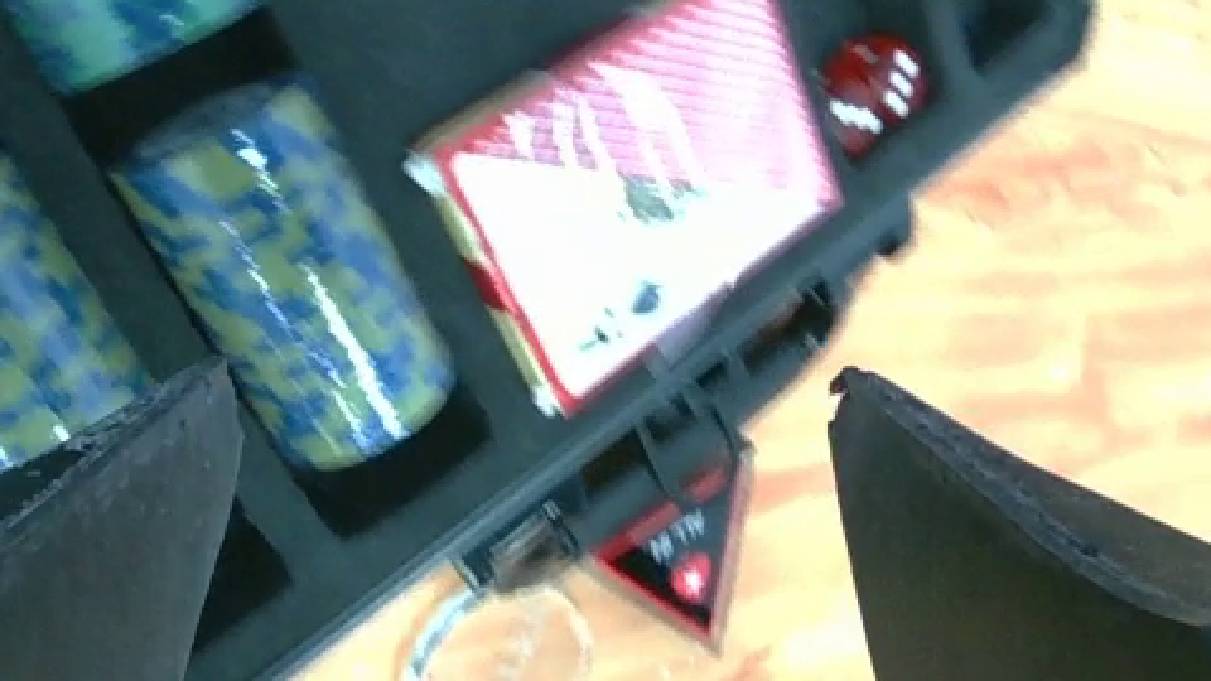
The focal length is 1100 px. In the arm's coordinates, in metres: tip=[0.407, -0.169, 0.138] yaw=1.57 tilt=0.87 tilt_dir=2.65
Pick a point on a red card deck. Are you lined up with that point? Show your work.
Red card deck: at (631, 172)
Going straight down, the gripper lands at: (374, 306)
Error right in the image: about 0.062 m
Error up in the image: about 0.022 m
Image right, in the arm's axes = (cos(yaw), sin(yaw)) = (cos(1.57), sin(1.57)) = (0.001, 1.000)
Image up, in the arm's axes = (-sin(yaw), cos(yaw)) = (-1.000, 0.001)
Move = error right * image right + error up * image up = 0.062 * (0.001, 1.000) + 0.022 * (-1.000, 0.001) = (-0.022, 0.062) m
New position = tip + move = (0.407, -0.169) + (-0.022, 0.062) = (0.385, -0.107) m
Length of the move = sqrt((-0.022)^2 + 0.062^2) = 0.066 m
Lined up (within 0.02 m)? 0.066 >= 0.02, so no
